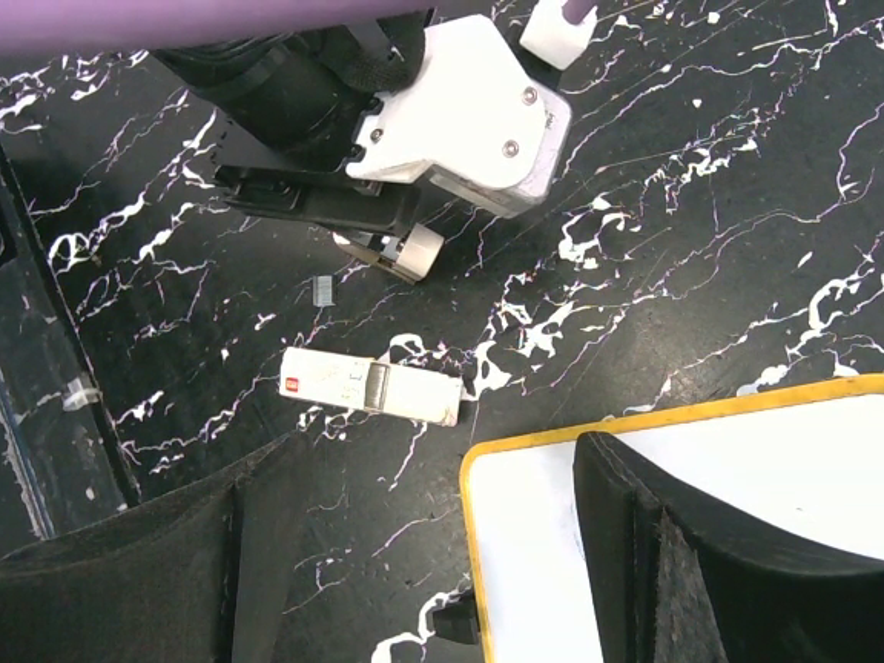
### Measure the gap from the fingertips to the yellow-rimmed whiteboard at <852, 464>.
12.3 centimeters

